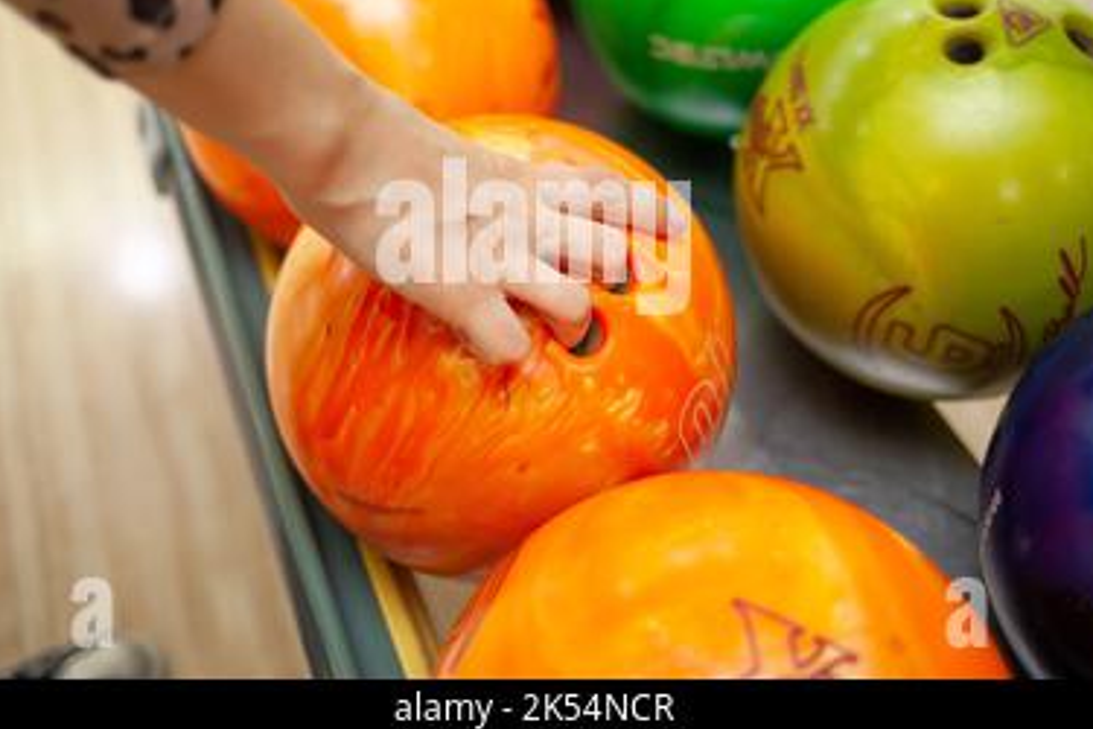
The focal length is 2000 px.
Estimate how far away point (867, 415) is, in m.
1.147
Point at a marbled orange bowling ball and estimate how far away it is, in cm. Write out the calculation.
Position in the image: (718, 590)
Opposite edges: (479, 590), (963, 607)
Apparent span = sqrt((963 - 479)**2 + (607 - 590)**2) = 484 px
True span ~ 20.0 cm
Distance from the camera = focal length * true span / apparent span = 2000 * 20.0 / 484 = 82.6 cm
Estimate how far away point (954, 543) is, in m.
1.073
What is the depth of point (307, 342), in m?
0.972
